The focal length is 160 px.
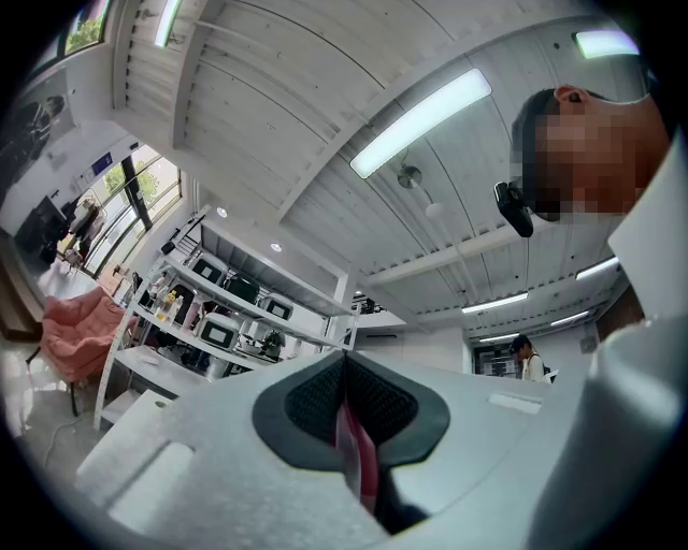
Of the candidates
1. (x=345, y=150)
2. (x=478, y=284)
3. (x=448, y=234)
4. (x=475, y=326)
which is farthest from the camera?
(x=475, y=326)

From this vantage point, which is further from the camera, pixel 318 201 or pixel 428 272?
pixel 428 272

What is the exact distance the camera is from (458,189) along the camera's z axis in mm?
1448

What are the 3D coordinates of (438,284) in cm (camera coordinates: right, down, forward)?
(184.0, 23.0, 288.1)

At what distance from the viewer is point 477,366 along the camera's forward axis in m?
4.499

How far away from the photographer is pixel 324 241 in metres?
2.671

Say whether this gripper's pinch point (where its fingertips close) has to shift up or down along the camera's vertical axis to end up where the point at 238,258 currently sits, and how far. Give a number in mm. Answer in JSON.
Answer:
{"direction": "up", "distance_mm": 199}

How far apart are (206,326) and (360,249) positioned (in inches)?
89.20

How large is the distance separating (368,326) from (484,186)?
477.9cm

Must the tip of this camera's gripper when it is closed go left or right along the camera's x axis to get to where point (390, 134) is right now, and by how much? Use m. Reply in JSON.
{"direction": "right", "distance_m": 0.340}

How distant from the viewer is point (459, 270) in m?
2.431

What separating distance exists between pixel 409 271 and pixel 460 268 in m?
0.921

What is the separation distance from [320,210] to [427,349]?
4.866 metres

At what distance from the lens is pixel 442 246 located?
2154 mm

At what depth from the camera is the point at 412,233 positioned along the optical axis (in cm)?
211.9

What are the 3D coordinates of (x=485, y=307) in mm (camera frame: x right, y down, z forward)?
(2529, 633, 2313)

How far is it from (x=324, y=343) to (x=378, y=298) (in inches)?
71.38

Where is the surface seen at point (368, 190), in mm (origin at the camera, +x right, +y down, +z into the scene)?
(295, -954, 1769)

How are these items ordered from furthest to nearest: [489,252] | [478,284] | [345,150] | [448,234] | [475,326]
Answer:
[475,326], [478,284], [489,252], [448,234], [345,150]

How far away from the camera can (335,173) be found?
1670mm

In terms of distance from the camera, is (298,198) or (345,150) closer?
(345,150)

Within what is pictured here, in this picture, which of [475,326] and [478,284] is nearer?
[478,284]

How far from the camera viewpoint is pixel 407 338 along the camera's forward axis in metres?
4.974

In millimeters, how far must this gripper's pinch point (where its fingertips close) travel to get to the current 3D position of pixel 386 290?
3549

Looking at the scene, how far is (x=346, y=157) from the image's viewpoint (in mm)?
1488

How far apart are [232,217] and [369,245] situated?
5816 millimetres

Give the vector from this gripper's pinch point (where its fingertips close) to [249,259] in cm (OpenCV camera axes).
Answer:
(-92.5, -18.1, 136.9)
